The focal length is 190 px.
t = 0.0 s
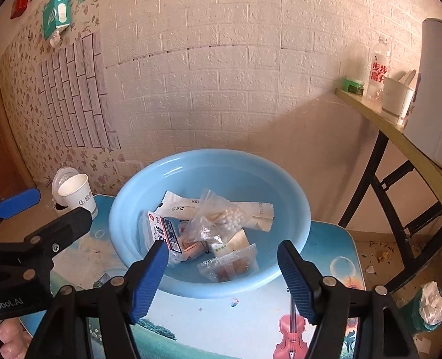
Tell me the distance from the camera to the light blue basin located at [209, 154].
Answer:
Approximately 335mm.
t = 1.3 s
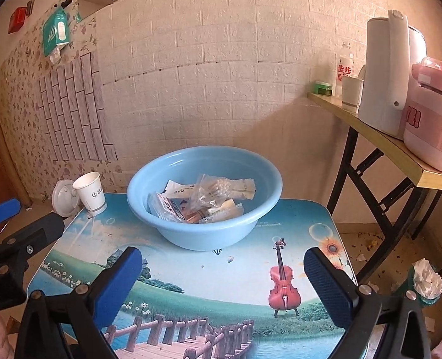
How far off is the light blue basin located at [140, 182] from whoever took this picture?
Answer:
I'd estimate 326mm.
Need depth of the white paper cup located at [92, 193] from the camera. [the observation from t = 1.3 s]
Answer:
The depth is 357mm.
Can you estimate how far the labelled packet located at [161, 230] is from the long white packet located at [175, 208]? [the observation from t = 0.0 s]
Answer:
Roughly 55mm.
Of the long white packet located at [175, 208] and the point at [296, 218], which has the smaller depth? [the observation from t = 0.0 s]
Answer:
The point at [296, 218] is closer.
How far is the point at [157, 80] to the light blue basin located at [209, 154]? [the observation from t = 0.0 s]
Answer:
roughly 478mm
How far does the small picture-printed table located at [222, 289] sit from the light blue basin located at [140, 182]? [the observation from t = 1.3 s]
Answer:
That's roughly 227mm.
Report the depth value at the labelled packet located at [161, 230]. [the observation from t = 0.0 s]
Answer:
Somewhere near 243mm.
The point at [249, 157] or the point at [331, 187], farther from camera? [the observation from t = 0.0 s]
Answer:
The point at [331, 187] is deeper.
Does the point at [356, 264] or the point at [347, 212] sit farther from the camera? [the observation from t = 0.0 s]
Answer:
The point at [347, 212] is deeper.
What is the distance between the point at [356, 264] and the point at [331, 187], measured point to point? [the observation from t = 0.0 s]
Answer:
~549mm
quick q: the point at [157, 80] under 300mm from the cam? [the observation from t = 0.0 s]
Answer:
No
